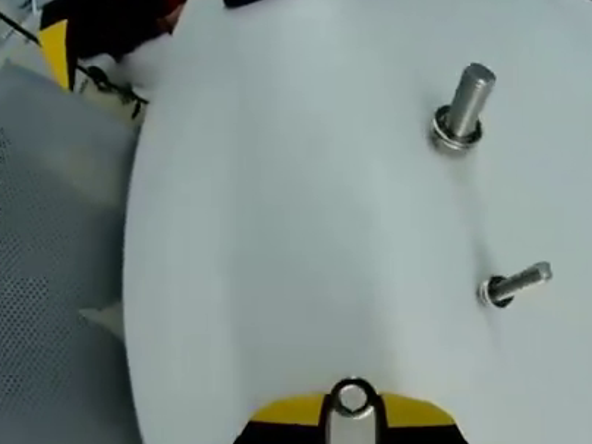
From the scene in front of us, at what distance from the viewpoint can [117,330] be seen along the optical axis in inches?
7.73

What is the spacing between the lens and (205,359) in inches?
6.63

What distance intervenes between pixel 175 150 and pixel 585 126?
1.172 feet

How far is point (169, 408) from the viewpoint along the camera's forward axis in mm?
161

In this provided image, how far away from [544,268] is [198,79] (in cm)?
30.0

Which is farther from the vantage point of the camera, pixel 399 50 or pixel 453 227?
pixel 399 50

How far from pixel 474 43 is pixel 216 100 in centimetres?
24.7

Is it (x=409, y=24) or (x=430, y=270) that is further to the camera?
(x=409, y=24)

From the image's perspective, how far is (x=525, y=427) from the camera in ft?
0.373

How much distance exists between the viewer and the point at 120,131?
252mm

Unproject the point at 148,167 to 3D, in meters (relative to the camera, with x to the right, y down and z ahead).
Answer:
(-0.122, -0.047, 0.234)

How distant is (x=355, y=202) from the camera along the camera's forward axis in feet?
0.614

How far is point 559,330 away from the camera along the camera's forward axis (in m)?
0.131

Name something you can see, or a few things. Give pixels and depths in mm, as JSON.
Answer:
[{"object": "washer", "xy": [355, 384], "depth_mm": 114}, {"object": "large bolt", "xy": [460, 107], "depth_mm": 155}, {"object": "small bolt", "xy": [510, 283], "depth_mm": 122}]

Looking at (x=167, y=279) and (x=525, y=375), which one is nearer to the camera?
(x=525, y=375)

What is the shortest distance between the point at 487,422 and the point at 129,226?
27.5cm

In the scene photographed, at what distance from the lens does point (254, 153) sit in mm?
216

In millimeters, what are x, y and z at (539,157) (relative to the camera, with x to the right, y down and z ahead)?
(177, -55, 176)
